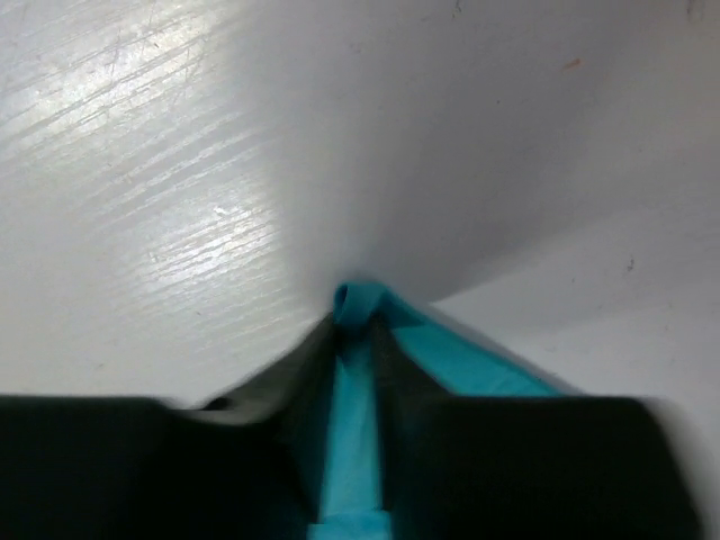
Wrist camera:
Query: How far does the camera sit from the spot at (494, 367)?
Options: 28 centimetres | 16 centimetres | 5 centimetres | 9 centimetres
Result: 16 centimetres
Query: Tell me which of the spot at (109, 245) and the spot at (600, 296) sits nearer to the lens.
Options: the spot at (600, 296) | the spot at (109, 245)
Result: the spot at (109, 245)
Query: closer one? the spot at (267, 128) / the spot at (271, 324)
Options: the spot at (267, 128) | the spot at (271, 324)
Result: the spot at (267, 128)
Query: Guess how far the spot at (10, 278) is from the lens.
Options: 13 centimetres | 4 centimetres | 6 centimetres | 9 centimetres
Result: 13 centimetres
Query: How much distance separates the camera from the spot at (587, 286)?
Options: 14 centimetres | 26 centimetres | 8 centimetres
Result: 14 centimetres
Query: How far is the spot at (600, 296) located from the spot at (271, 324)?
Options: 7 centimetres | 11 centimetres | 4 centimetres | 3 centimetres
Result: 11 centimetres
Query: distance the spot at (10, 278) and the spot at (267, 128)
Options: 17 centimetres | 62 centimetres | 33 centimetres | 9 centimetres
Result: 9 centimetres
